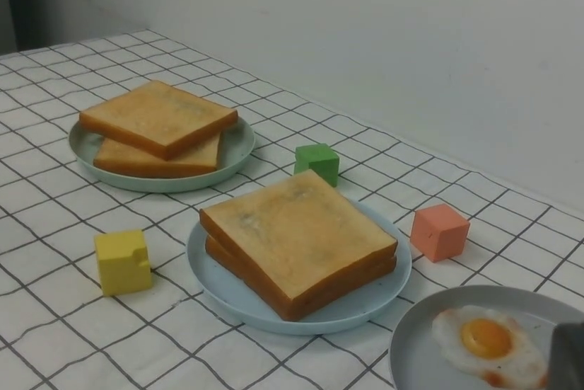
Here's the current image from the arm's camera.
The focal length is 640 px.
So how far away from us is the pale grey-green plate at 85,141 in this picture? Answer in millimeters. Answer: 663 millimeters
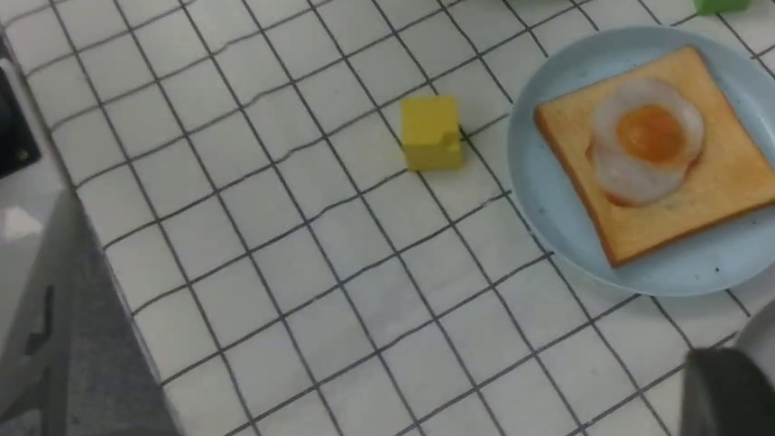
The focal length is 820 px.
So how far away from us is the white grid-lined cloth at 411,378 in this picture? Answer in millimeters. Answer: 474 millimeters
